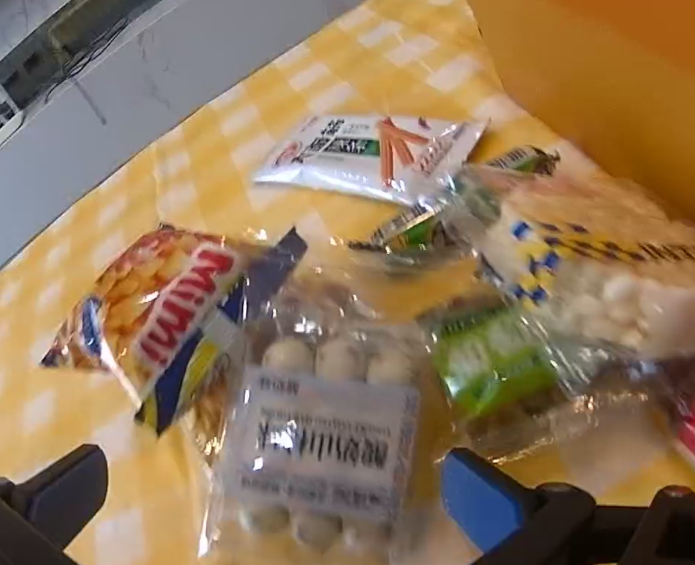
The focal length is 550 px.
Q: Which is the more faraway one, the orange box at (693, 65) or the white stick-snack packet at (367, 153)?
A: The white stick-snack packet is farther.
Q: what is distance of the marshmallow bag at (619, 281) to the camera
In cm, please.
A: About 12.0 centimeters.
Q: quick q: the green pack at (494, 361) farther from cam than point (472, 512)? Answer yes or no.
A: yes
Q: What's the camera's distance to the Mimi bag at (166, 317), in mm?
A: Somewhere near 167 millimeters.
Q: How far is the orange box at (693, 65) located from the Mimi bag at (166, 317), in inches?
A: I'd say 6.7 inches.
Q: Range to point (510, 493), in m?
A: Around 0.100 meters.
